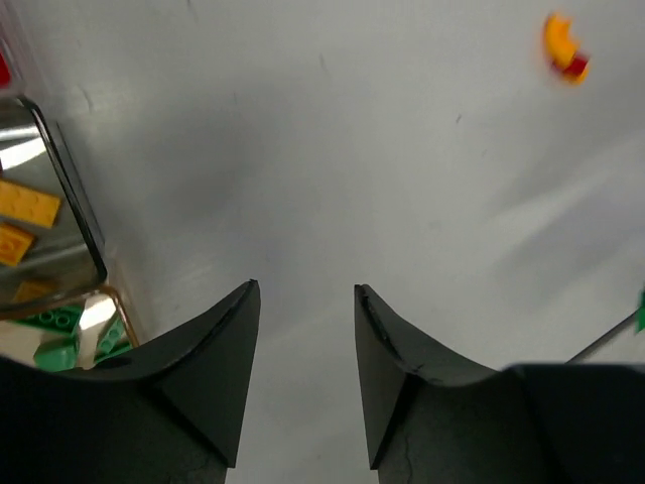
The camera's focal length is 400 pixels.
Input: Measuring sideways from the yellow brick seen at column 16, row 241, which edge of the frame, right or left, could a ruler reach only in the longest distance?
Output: Right.
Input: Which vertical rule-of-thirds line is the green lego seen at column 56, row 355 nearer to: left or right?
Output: Left.
